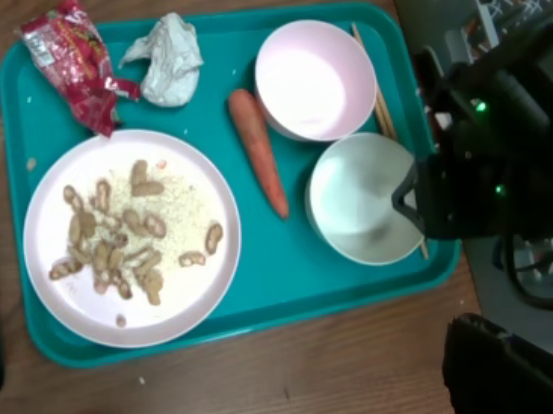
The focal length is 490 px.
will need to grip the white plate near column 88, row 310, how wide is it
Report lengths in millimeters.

roughly 187 millimeters

